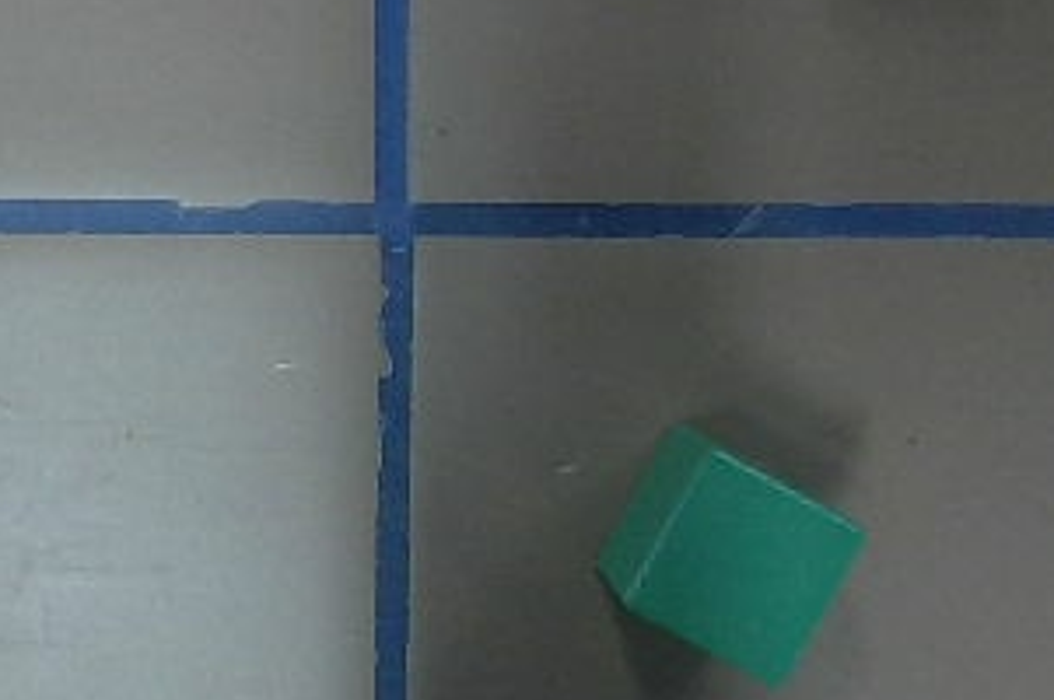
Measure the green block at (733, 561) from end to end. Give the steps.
Real size ≈ 5.9 cm
Edge pixels: (631, 502), (822, 612)
Size in pixels = √((822 − 631)² + (612 − 502)²) = 220 px
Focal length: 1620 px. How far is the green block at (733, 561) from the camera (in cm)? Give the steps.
Depth = focal length × real size / size in pixels = 1620 × 5.9 / 220 = 43.4 cm
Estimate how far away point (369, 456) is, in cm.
47.9
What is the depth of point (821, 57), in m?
0.47
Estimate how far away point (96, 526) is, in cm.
48.0
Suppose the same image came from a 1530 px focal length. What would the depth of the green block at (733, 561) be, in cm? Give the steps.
Depth = focal length × real size / size in pixels = 1530 × 5.9 / 220 = 41.0 cm
